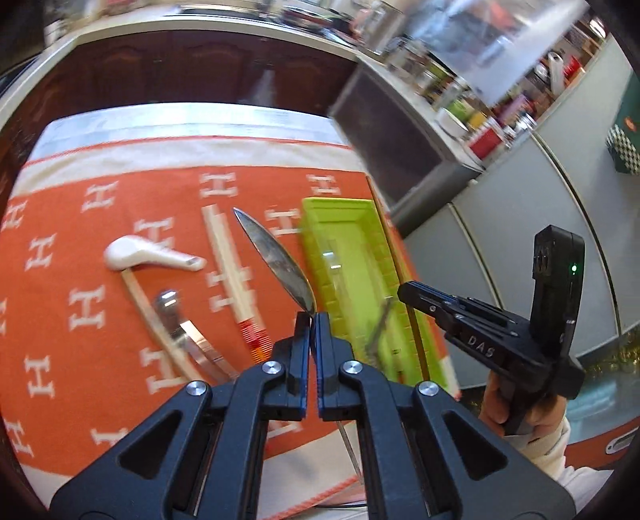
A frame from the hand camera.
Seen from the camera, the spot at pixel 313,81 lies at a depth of 85 cm.
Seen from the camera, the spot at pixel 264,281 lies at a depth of 27 cm.
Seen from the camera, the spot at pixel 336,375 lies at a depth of 8 cm.
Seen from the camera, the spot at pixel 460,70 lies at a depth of 70 cm.
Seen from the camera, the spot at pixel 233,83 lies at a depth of 73 cm.
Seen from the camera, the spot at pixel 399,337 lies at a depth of 30 cm.
